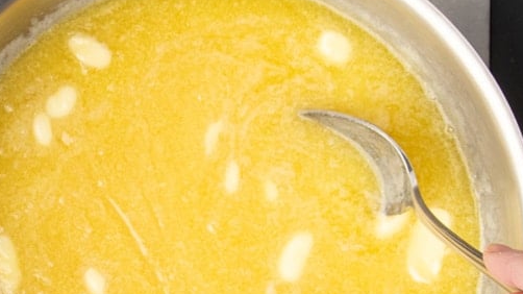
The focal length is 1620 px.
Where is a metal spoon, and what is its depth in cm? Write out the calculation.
Pixel: (395, 176)
Edges: (326, 109), (509, 291)
Size in pixels = sqrt((509 - 326)^2 + (291 - 109)^2) = 258 px
True size: about 10.0 cm
Distance = focal length * true size / size in pixels = 1620 * 10.0 / 258 = 62.8 cm
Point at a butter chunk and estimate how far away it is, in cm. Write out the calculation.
Pixel: (426, 250)
Edges: (419, 283), (436, 209)
Size in pixels = sqrt((436 - 419)^2 + (283 - 209)^2) = 76 px
True size: about 3.0 cm
Distance = focal length * true size / size in pixels = 1620 * 3.0 / 76 = 63.9 cm
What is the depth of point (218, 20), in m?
0.641
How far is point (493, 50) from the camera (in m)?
0.660
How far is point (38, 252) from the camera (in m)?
0.633
